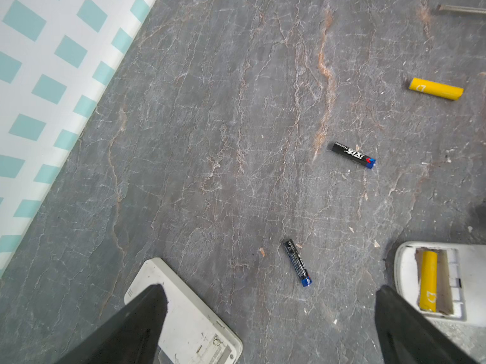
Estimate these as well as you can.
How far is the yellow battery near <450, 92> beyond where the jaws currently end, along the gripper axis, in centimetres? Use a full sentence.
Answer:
Only counting the approach direction, the yellow battery near <450, 92> is forward of the fingertip plane by 14.8 centimetres.
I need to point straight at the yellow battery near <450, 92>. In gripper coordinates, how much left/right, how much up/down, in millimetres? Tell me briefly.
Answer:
The gripper should go 174 millimetres right and 65 millimetres up.
